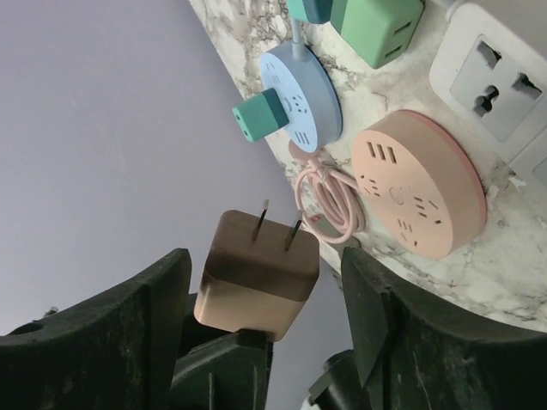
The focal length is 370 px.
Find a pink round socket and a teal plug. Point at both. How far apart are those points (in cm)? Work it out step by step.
Pink round socket: at (418, 182), depth ≈ 23.6 cm
Teal plug: at (259, 114), depth ≈ 38.3 cm
Difference in the image plane ≈ 13.6 cm
Depth difference = 38.3 - 23.6 = 14.7 cm
Total distance = √(difference in the image plane² + depth difference²) = √(13.6² + 14.7²) = 20.0 cm
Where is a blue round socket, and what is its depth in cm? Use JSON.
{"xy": [300, 86], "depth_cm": 32.2}
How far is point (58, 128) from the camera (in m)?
0.621
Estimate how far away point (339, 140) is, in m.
0.380
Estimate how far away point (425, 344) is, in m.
0.067
